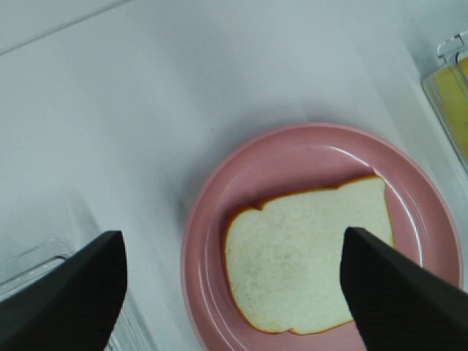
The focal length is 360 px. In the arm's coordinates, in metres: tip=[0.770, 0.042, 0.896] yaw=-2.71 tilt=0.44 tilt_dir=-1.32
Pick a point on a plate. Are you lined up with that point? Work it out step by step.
Plate: pixel (289, 159)
Spot straight below the gripper: (210, 215)
Offset right in the picture ≈ 0.063 m
Offset up in the picture ≈ 0.046 m
Picture right, in the arm's axes = (cos(yaw), sin(yaw)) = (cos(-2.71), sin(-2.71)) = (-0.908, -0.418)
Picture up, in the arm's axes = (-sin(yaw), cos(yaw)) = (0.418, -0.908)
Move = offset right × picture right + offset up × picture up = 0.063 × (-0.908, -0.418) + 0.046 × (0.418, -0.908) = (-0.038, -0.068) m
New position = tip + move = (0.770, 0.042) + (-0.038, -0.068) = (0.732, -0.026) m
Distance to move = √((-0.038)² + (-0.068)²) = 0.078 m
Lined up (within 0.02 m)? 0.078 ≥ 0.02, so no
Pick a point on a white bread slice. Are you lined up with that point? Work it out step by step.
White bread slice: pixel (283, 248)
Spot straight below the gripper: (210, 215)
Offset right in the picture ≈ 0.054 m
Offset up in the picture ≈ -0.022 m
Picture right, in the arm's axes = (cos(yaw), sin(yaw)) = (cos(-2.71), sin(-2.71)) = (-0.908, -0.418)
Picture up, in the arm's axes = (-sin(yaw), cos(yaw)) = (0.418, -0.908)
Move = offset right × picture right + offset up × picture up = 0.054 × (-0.908, -0.418) + (-0.022) × (0.418, -0.908) = (-0.058, -0.003) m
New position = tip + move = (0.770, 0.042) + (-0.058, -0.003) = (0.712, 0.039) m
Distance to move = √((-0.058)² + (-0.003)²) = 0.058 m
Lined up (within 0.02 m)? 0.058 ≥ 0.02, so no
